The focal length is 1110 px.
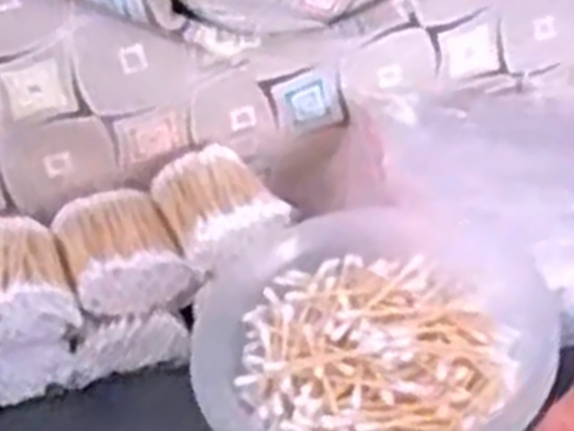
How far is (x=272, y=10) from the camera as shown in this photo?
0.611 m

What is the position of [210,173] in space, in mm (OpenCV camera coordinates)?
(-42, -23, 620)

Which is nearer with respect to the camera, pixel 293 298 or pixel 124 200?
pixel 293 298

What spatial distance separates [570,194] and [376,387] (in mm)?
186

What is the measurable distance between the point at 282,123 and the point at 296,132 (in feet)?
0.038

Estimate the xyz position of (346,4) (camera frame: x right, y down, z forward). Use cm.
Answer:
(3.3, -11.9, 62.5)

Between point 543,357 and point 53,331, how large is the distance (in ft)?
0.804

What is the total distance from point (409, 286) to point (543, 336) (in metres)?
0.070

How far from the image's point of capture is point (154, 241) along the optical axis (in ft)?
1.981

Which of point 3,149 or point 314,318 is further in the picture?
point 3,149

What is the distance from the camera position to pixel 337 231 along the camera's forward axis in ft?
1.929

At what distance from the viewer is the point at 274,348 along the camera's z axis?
0.535 meters

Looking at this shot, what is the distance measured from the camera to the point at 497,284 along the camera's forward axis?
55.4cm

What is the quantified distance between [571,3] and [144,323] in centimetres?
32.7

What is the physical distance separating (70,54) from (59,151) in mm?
59

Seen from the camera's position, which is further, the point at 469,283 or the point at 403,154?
the point at 403,154

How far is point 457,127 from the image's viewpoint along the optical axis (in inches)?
25.52

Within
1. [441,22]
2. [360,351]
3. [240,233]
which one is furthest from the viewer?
[441,22]

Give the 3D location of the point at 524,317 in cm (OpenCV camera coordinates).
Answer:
(11.7, 5.0, 54.3)

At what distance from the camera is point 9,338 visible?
1.872 feet

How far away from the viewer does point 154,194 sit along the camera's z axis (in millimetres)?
629

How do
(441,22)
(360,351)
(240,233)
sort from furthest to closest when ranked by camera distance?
(441,22) → (240,233) → (360,351)

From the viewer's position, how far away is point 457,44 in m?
0.664
